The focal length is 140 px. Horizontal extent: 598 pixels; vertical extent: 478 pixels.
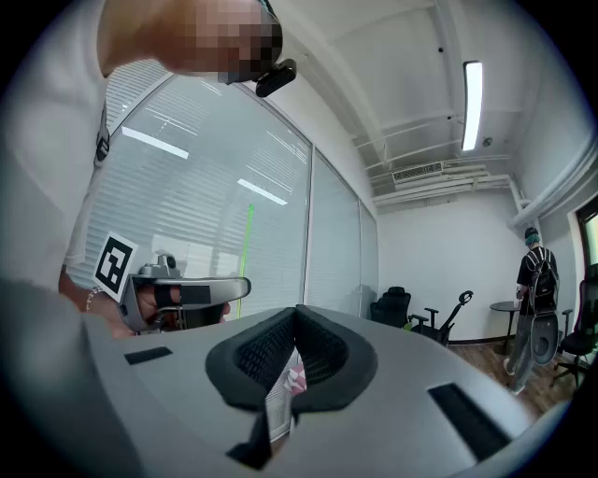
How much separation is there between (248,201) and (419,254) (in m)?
2.925

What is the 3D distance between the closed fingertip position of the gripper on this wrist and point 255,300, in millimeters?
597

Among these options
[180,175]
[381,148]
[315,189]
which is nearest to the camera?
[180,175]

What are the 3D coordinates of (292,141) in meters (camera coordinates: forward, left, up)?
(0.960, 0.044, 0.724)

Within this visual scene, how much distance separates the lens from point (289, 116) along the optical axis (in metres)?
0.913

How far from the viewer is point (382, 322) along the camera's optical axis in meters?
1.565

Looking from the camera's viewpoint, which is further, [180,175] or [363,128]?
[363,128]

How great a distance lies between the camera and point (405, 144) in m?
1.822

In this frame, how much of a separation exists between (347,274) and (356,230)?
24.27 inches

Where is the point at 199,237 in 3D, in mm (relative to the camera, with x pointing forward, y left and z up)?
(482, 384, -6)

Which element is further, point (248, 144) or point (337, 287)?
point (337, 287)

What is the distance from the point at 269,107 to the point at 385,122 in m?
1.882

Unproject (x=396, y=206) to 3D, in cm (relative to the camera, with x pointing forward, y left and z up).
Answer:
(262.0, -208.3, 62.3)

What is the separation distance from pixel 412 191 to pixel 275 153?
2500 millimetres

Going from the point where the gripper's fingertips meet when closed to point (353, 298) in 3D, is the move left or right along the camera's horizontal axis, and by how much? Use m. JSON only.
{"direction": "right", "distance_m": 0.611}

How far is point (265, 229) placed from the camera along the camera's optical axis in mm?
710

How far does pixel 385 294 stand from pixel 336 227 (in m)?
1.997

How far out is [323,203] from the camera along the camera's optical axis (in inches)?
45.32

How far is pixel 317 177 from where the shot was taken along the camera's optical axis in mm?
1132

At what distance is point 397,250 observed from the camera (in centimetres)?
241.2

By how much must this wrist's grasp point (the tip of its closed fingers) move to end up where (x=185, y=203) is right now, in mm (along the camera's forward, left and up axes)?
(343, 427, 180)

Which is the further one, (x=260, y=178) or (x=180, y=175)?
(x=260, y=178)

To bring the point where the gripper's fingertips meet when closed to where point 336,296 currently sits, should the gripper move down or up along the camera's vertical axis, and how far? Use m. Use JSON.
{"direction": "down", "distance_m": 0.472}

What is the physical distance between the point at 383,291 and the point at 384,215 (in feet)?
5.204

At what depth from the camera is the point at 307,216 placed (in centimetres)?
96.3

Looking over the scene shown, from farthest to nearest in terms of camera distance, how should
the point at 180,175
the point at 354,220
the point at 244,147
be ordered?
the point at 354,220 → the point at 244,147 → the point at 180,175

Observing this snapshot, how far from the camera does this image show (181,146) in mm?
428
